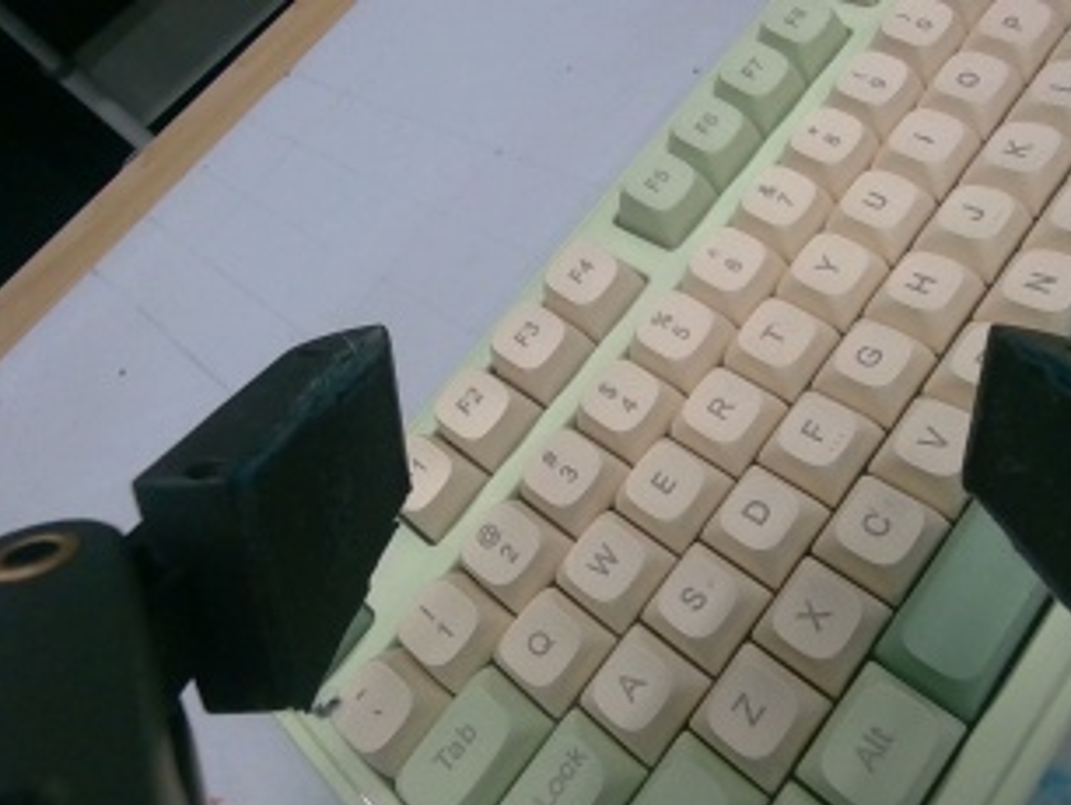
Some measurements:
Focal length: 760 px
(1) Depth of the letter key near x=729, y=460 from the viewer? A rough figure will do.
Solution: Somewhere near 0.15 m.
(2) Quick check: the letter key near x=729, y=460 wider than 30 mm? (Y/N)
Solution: N
